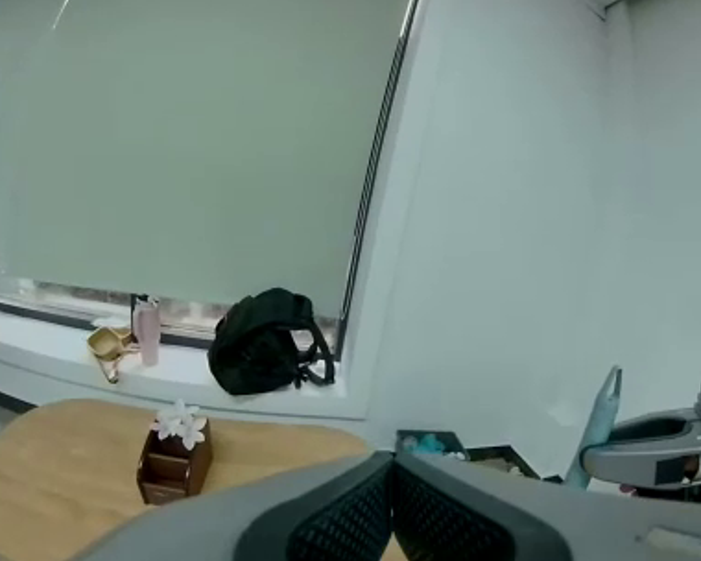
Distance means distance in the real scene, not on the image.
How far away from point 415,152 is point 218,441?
103.6 centimetres

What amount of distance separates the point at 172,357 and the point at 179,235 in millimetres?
496

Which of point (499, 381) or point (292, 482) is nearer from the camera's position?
point (292, 482)

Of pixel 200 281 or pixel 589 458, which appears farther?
pixel 200 281

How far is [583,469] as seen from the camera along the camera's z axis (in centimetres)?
13.8

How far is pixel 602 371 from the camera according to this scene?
3.022 ft

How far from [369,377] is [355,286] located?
367 mm

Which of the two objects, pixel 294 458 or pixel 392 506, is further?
pixel 294 458

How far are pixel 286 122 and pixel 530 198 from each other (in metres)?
1.01

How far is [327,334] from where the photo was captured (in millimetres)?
1231

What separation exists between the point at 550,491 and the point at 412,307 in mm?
941

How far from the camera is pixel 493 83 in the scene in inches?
35.67

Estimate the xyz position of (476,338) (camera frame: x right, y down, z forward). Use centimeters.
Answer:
(51.1, 22.9, 104.1)

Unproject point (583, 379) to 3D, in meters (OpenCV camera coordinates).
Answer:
(1.110, 0.447, 1.009)

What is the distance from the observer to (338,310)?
119.5cm

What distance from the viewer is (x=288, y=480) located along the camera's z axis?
7.9cm

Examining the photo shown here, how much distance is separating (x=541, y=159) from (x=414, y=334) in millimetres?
902

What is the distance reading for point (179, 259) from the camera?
3.479 ft

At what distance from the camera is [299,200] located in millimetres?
1103

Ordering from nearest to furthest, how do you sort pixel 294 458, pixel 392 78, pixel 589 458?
pixel 589 458 < pixel 294 458 < pixel 392 78

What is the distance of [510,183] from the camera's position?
38.22 inches

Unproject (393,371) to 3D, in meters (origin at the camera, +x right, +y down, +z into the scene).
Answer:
(0.162, 0.346, 1.011)

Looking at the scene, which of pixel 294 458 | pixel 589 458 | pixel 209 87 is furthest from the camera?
pixel 209 87
